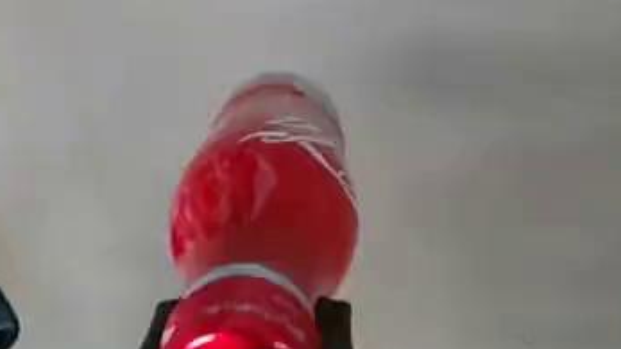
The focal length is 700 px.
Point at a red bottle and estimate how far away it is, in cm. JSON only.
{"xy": [263, 217], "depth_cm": 17.0}
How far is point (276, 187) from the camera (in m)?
0.179
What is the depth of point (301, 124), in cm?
21.8
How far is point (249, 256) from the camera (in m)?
0.158
